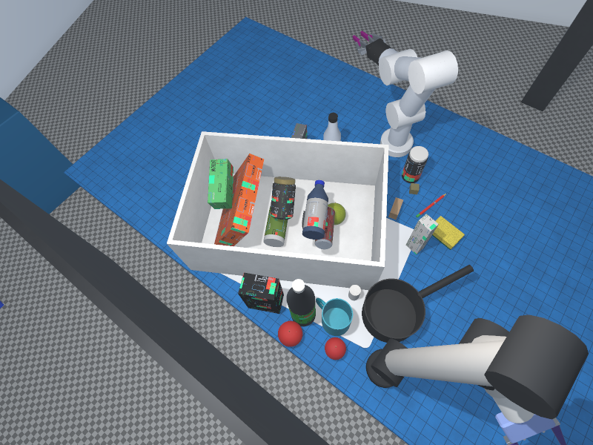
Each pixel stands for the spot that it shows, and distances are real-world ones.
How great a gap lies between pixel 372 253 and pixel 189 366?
28.22 inches

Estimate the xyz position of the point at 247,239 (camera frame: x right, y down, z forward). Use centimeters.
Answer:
(-16.8, 5.7, 127.5)

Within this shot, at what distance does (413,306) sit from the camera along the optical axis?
3.744ft

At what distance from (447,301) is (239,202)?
704mm

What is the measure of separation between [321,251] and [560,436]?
755 mm

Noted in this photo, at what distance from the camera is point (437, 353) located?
63.4 cm

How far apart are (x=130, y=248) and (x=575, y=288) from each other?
75.93 inches

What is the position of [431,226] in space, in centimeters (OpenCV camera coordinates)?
(38.6, 1.2, 106.5)

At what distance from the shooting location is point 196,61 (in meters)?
1.691

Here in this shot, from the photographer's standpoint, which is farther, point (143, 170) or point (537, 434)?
point (143, 170)

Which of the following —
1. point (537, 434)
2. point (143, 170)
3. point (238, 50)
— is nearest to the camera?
point (537, 434)

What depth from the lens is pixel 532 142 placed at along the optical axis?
2.143 m

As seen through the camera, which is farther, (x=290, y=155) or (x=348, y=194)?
(x=348, y=194)

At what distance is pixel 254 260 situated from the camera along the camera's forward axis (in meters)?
1.071

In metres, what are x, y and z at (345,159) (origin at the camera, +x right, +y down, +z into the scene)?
(0.162, -0.206, 1.228)

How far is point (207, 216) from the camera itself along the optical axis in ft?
4.313

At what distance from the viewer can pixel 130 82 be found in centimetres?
254.6

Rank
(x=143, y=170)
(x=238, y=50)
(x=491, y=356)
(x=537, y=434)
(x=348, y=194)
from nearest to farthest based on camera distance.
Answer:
1. (x=491, y=356)
2. (x=537, y=434)
3. (x=348, y=194)
4. (x=143, y=170)
5. (x=238, y=50)

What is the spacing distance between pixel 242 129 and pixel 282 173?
0.974ft

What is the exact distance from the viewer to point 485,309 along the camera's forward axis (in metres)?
1.131

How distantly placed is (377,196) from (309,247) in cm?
28.0

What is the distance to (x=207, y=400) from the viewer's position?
0.572 metres
